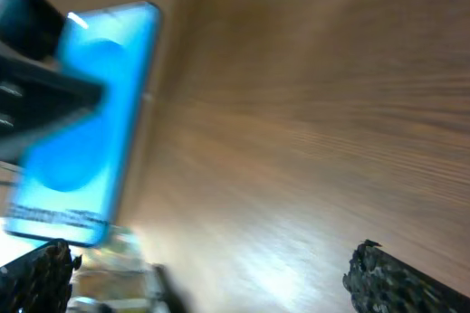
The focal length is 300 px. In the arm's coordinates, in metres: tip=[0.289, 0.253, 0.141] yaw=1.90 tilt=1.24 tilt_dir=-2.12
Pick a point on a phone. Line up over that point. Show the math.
Phone: at (65, 194)
Spot straight below the gripper: (456, 262)
Error right in the image ≈ -0.096 m
Error up in the image ≈ 0.034 m
Image right, in the arm's axes = (cos(yaw), sin(yaw)) = (cos(1.90), sin(1.90)) = (-0.323, 0.946)
Image up, in the arm's axes = (-sin(yaw), cos(yaw)) = (-0.946, -0.323)
Move = error right × image right + error up × image up = -0.096 × (-0.323, 0.946) + 0.034 × (-0.946, -0.323) = (-0.001, -0.102) m
New position = tip + move = (0.289, 0.253) + (-0.001, -0.102) = (0.288, 0.151) m
Distance to move = √((-0.001)² + (-0.102)²) = 0.102 m
Lined up before moving (within 0.02 m)? 0.102 ≥ 0.02, so no
